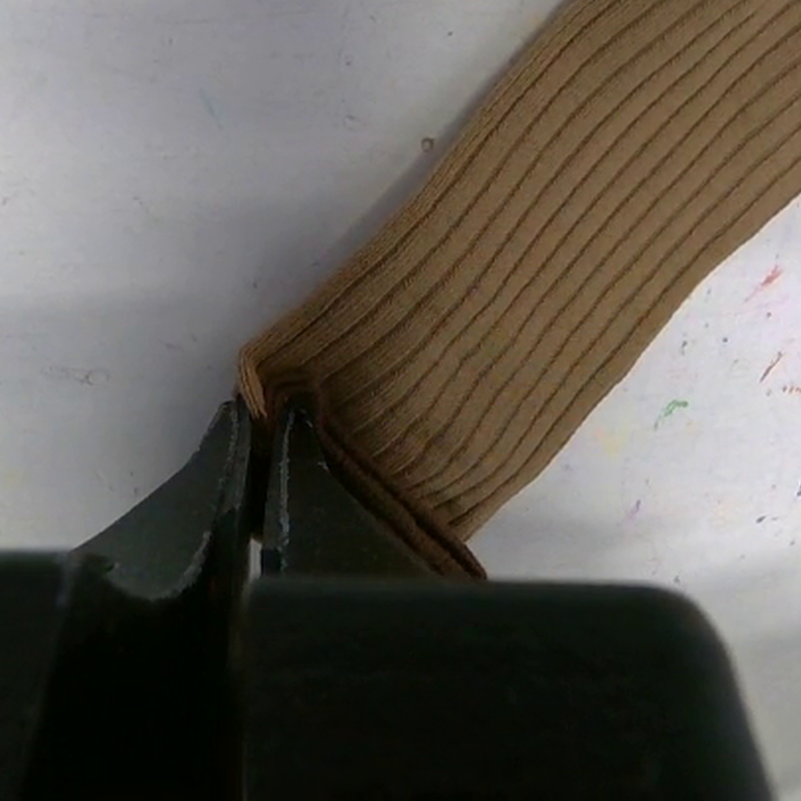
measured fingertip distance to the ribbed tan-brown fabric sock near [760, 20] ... 13 cm
